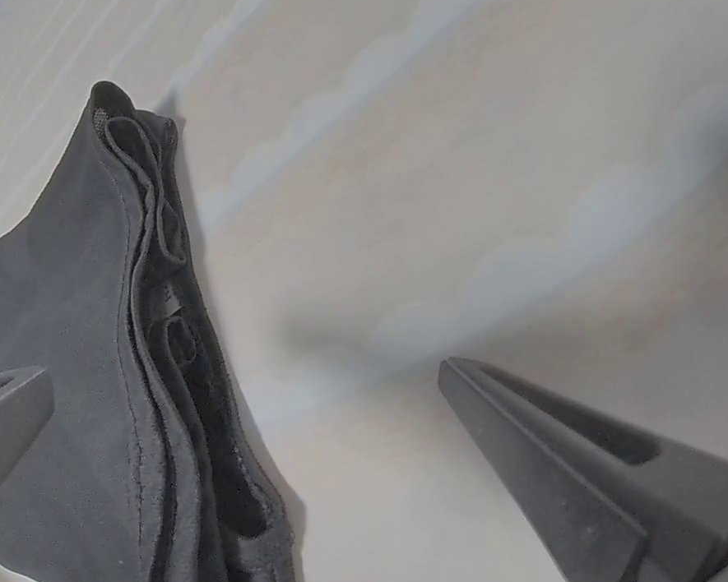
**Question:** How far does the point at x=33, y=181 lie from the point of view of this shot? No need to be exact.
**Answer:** 0.27 m.

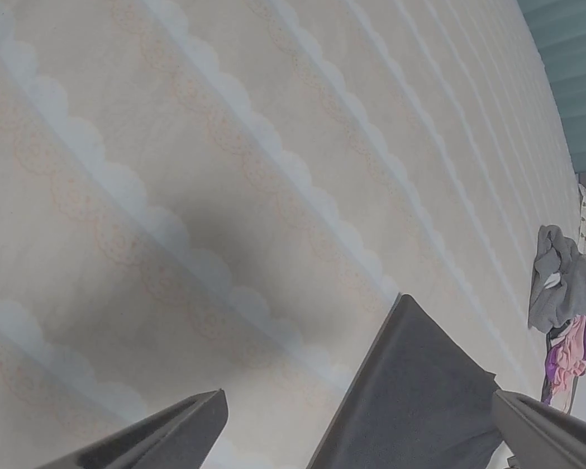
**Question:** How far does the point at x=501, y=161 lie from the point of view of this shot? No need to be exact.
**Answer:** 0.36 m.

